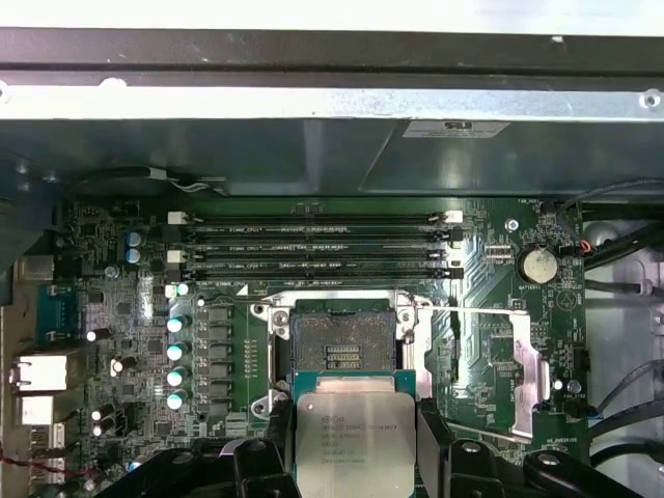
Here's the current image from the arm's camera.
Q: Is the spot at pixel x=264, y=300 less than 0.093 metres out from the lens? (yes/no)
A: no
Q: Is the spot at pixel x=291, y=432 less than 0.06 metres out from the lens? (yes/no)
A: no
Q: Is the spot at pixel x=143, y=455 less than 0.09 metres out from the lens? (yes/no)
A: no
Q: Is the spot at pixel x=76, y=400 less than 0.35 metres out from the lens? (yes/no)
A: yes
